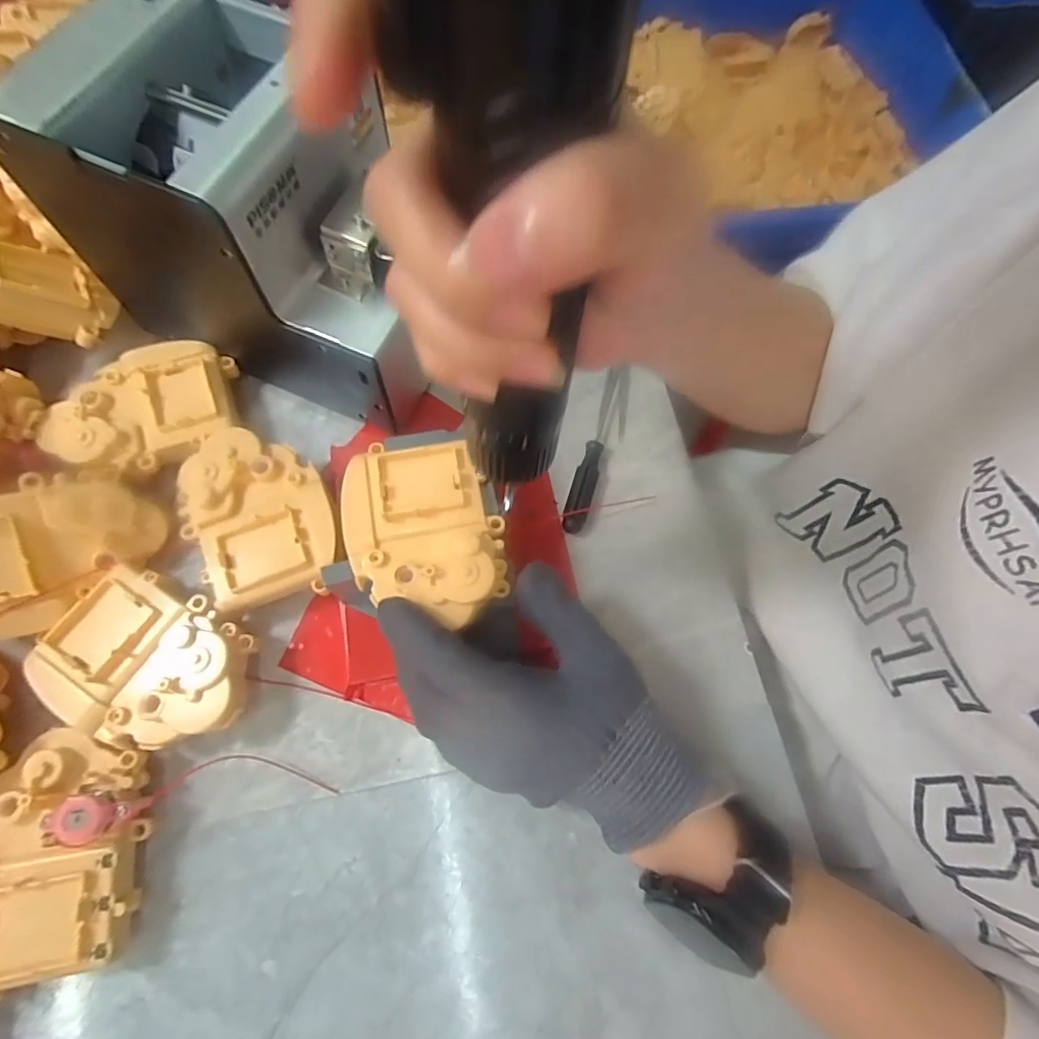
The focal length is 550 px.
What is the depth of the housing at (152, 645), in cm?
27.7
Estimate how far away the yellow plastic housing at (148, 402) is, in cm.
31.5
